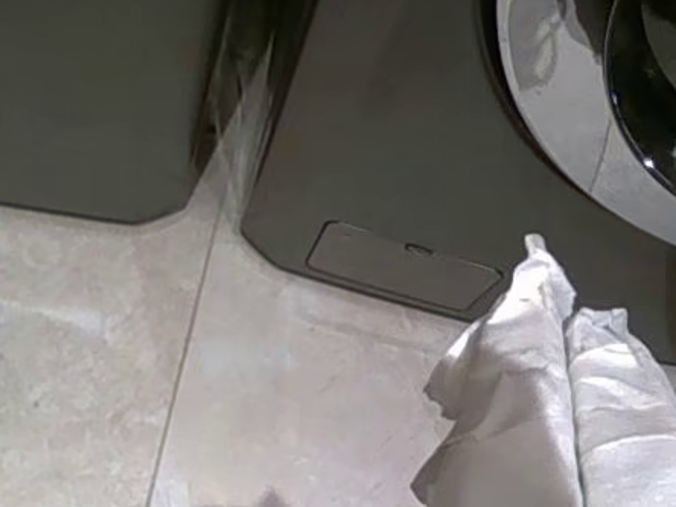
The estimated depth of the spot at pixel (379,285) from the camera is 974 millimetres.
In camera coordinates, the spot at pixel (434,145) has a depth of 733 millimetres.
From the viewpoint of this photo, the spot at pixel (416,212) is 829 millimetres away.
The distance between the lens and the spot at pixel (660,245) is 802 millimetres.
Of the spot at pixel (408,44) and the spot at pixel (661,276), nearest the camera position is the spot at pixel (408,44).
